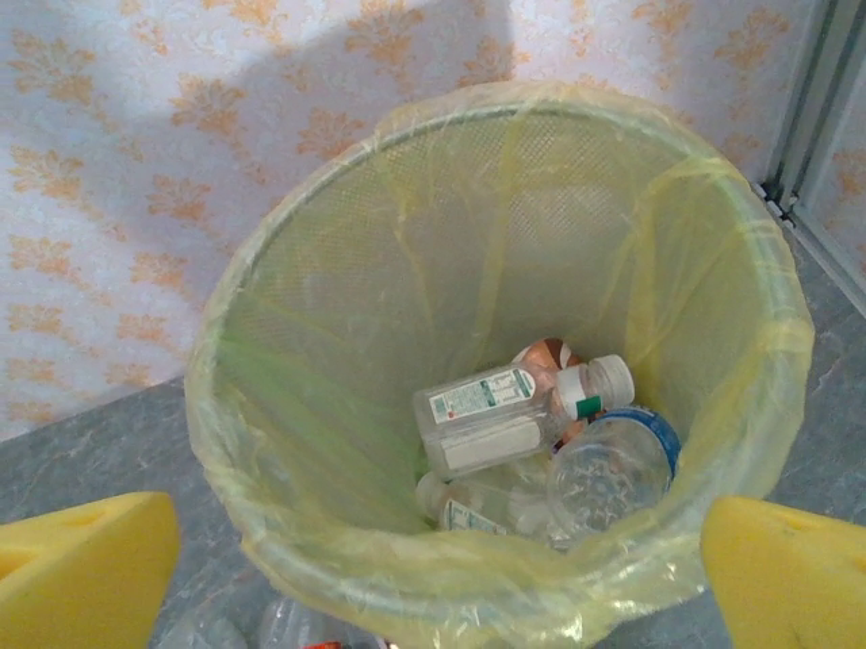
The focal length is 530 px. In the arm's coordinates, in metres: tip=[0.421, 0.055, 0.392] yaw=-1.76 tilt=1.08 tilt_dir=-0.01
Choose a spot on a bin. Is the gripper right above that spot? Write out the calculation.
Bin: pixel (337, 311)
Going straight down, the gripper lands at: (529, 587)
Offset right in the image ≈ -0.123 m
Offset up in the image ≈ 0.180 m
Image right, in the arm's axes = (cos(yaw), sin(yaw)) = (cos(-1.76), sin(-1.76)) = (-0.188, -0.982)
Image up, in the arm's axes = (-sin(yaw), cos(yaw)) = (0.982, -0.188)
Move = offset right × image right + offset up × image up = -0.123 × (-0.188, -0.982) + 0.180 × (0.982, -0.188) = (0.200, 0.087) m
Goal = tip + move = (0.421, 0.055) + (0.200, 0.087) = (0.621, 0.142) m
Length of the move = √(0.200² + 0.087²) = 0.218 m
Lined up (within 0.02 m)? 0.218 ≥ 0.02, so no
